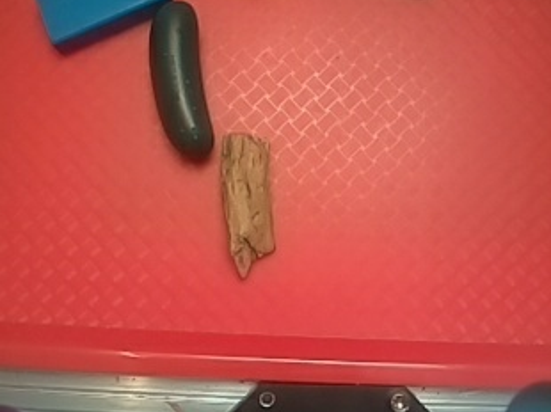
How wide must the gripper open to fit around the pickle at <180, 79>, in inches?
0.9
The tray at <480, 338> — depth, in inches?
11.3
What's your best estimate of how long the pickle at <180, 79> is, in inches?
3.0
